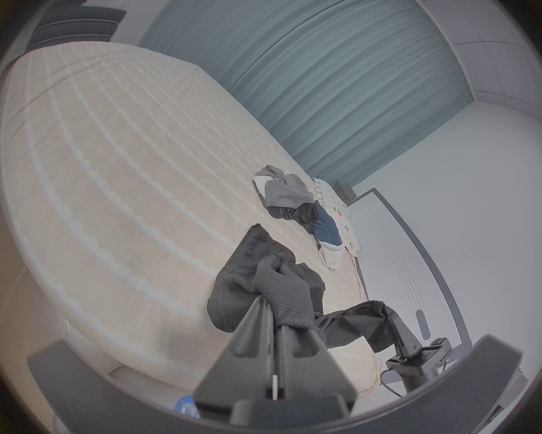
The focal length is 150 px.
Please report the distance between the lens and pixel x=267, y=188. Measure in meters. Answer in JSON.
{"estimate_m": 0.476}
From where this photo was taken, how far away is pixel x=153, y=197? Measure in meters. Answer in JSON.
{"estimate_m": 0.228}
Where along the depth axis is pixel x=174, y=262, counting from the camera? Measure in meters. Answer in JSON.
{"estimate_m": 0.205}
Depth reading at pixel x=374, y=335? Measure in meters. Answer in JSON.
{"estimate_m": 0.168}
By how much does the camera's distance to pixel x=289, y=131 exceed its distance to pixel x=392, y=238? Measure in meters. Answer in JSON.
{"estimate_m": 0.590}
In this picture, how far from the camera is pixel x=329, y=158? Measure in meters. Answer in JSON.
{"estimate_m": 1.574}
